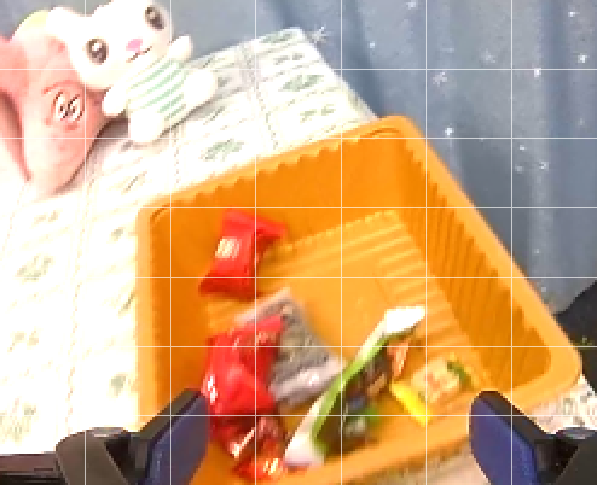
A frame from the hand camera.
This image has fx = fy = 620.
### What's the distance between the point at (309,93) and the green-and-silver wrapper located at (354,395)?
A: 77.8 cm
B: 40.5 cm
B

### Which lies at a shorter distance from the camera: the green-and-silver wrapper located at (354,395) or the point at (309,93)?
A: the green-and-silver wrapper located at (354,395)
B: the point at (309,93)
A

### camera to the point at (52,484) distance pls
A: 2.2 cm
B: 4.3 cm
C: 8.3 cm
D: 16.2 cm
C

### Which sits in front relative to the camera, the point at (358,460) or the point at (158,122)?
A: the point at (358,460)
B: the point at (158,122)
A

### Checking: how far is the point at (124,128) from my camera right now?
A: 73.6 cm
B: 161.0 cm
A

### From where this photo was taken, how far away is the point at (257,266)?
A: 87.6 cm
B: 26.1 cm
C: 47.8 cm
C

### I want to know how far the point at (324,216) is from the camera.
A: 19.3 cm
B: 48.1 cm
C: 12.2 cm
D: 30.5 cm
B

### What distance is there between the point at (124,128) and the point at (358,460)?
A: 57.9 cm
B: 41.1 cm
A

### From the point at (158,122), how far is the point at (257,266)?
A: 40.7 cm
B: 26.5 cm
B

